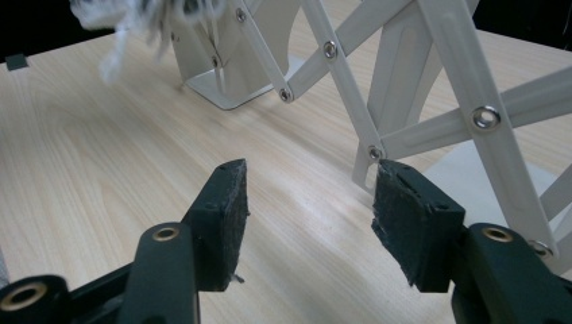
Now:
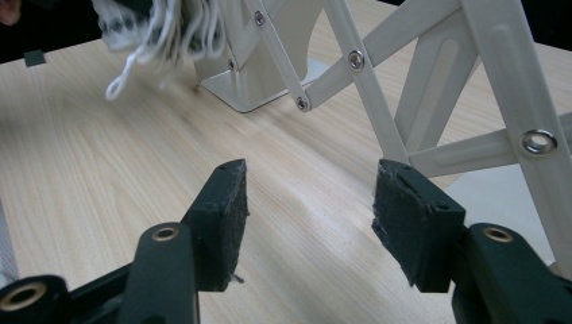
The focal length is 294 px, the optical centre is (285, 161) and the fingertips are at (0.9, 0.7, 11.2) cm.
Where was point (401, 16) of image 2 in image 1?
[366, 8]
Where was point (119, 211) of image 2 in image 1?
[107, 208]
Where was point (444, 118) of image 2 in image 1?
[409, 102]
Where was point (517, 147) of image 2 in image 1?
[469, 124]
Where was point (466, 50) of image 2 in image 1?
[422, 38]
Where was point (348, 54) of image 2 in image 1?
[323, 45]
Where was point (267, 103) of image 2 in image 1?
[250, 100]
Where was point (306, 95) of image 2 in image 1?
[289, 86]
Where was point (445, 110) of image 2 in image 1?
[409, 95]
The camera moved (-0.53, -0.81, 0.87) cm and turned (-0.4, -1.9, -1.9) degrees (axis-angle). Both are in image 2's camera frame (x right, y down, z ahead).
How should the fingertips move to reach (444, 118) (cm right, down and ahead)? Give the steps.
Same point in image 1: (409, 102)
Lens distortion: small
Without the rotation = (409, 102) rotated by (0.4, 1.9, 1.9) degrees = (423, 103)
Shift in x = 423 - 444 = -21 px
Pixels from centre = 423 - 285 = 138 px
Depth = (focal length × move right - pixels from centre × move ahead) / shift = (294 × (-0.53) - 138 × 0.87) / (-21) = (-155.82 - 120.06) / (-21) = -275.88 / (-21) = 13.1 cm
Right of the camera = (x - centre x) × depth / focal length = (444 - 285) × 13.1 / 294 = 7.1 cm
Down from the camera = (y - centre y) × depth / focal length = (118 - 161) × 13.1 / 294 = -1.9 cm
From the fingertips = (right, down, depth) - fingertips = (7.1, -1.9, 13.1) - (0.9, 0.7, 11.2) = (6.2, -2.6, 1.9) cm
Between the fingers? no
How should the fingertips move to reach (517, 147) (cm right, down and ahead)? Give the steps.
Same point in image 1: (469, 124)
Lens distortion: small
Without the rotation = (469, 124) rotated by (0.4, 1.9, 1.9) degrees = (484, 128)
Shift in x = 484 - 517 = -33 px
Pixels from centre = 484 - 285 = 199 px
Depth = (focal length × move right - pixels from centre × move ahead) / shift = (294 × (-0.53) - 199 × 0.87) / (-33) = (-155.82 - 173.13) / (-33) = -328.95 / (-33) = 10.0 cm
Right of the camera = (x - centre x) × depth / focal length = (517 - 285) × 10.0 / 294 = 7.9 cm
Down from the camera = (y - centre y) × depth / focal length = (147 - 161) × 10.0 / 294 = -0.5 cm
From the fingertips = (right, down, depth) - fingertips = (7.9, -0.5, 10.0) - (0.9, 0.7, 11.2) = (7.0, -1.2, -1.2) cm
Between the fingers? no
